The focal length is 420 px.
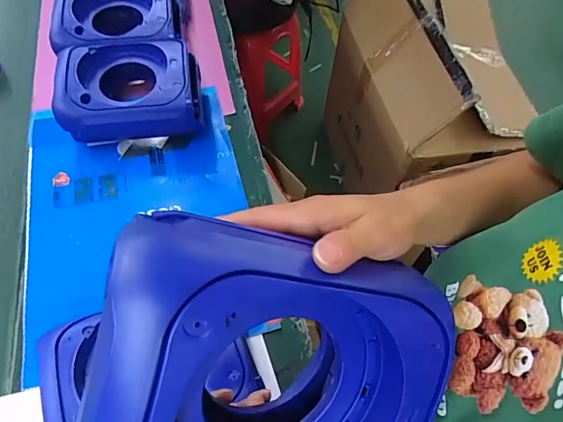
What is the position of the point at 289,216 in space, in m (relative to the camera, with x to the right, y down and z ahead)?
(0.005, 0.005, 0.279)

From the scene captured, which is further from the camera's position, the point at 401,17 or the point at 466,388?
the point at 401,17

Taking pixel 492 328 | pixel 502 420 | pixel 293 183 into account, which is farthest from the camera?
pixel 293 183

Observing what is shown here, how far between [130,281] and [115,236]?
0.483 m

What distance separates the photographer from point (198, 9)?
0.976 meters

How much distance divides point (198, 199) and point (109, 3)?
1.391 feet

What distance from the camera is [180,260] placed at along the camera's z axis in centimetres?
20.8

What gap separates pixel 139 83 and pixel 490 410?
0.752m

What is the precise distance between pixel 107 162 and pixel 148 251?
0.581 metres

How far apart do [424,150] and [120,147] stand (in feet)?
2.335

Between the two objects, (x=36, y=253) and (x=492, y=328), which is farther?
(x=36, y=253)

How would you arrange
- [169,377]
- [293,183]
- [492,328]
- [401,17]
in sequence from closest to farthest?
[169,377], [492,328], [293,183], [401,17]

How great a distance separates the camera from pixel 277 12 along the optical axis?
1.364m

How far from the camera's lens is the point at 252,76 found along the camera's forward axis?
1.570 metres

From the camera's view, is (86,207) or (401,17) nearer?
(86,207)

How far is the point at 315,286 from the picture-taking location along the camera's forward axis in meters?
0.234

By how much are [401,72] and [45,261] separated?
3.060ft

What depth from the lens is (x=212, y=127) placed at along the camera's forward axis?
776 millimetres

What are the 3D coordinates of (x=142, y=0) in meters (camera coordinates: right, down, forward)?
(-0.261, -0.389, 0.828)

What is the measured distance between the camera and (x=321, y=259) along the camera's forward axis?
233 mm

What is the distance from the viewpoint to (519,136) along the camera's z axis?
1062 millimetres

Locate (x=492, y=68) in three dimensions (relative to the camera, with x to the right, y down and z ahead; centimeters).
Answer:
(58.2, -38.5, 121.6)

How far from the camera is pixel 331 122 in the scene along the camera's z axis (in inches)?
72.35
